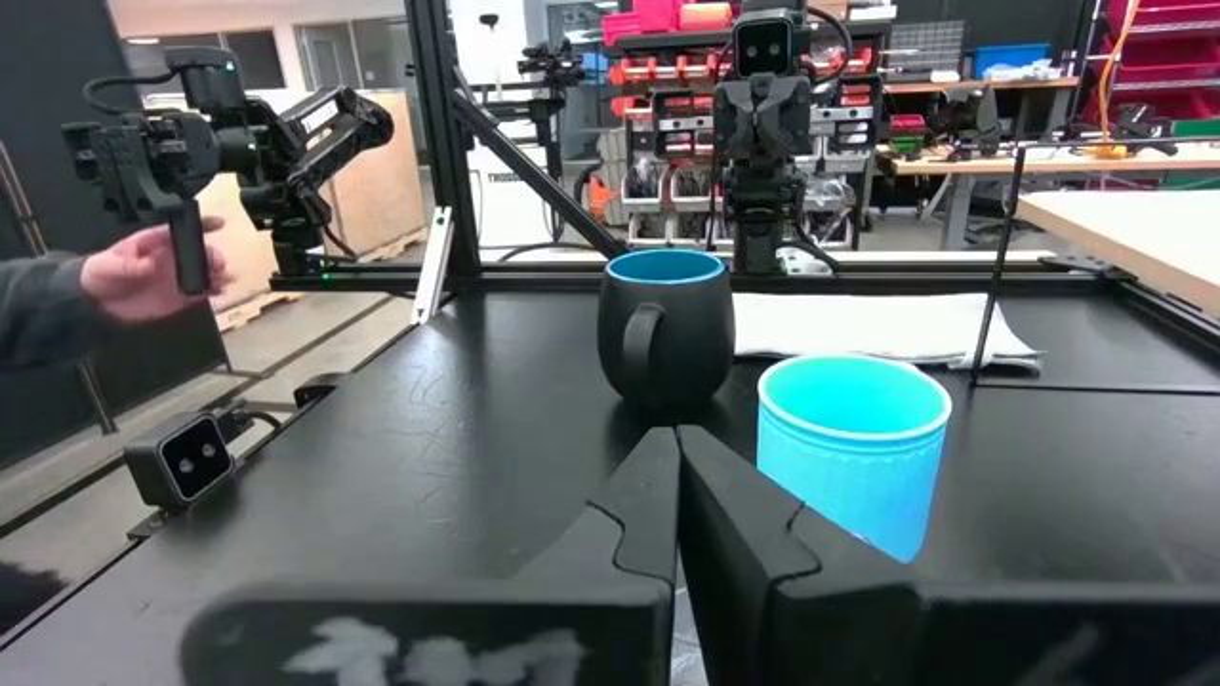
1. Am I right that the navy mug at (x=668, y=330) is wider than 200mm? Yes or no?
no
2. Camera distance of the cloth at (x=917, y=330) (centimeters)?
roughly 56.6cm
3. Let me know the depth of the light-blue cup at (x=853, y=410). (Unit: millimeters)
roughly 330mm
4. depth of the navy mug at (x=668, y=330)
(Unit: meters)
roughly 0.422m
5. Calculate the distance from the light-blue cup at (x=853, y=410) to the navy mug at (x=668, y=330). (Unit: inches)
roughly 5.4in
